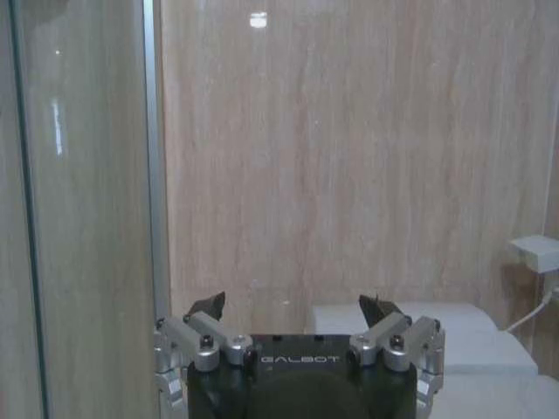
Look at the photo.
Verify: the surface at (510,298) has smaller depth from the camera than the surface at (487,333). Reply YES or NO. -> NO
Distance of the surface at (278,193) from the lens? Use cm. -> 76.3
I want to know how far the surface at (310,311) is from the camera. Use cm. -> 76.5
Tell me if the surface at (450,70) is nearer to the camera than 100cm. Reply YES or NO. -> YES
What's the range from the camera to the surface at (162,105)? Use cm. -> 72.6
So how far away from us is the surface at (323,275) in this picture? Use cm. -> 78.9
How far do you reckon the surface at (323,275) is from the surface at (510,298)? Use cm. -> 55.1
